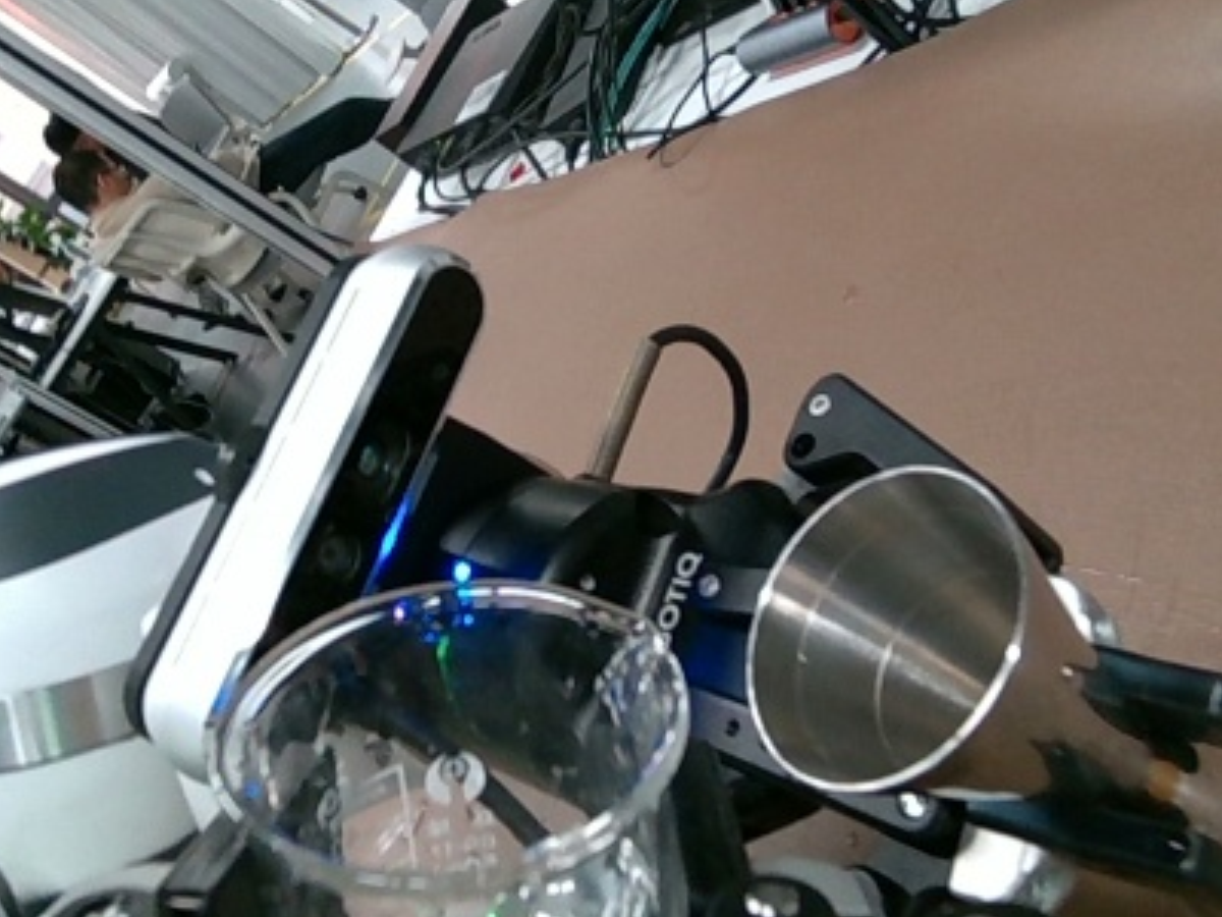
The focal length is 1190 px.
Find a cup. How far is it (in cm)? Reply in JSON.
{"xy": [450, 762], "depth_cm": 15.9}
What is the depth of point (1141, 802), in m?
0.190
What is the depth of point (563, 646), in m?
0.151
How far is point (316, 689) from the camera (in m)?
0.148
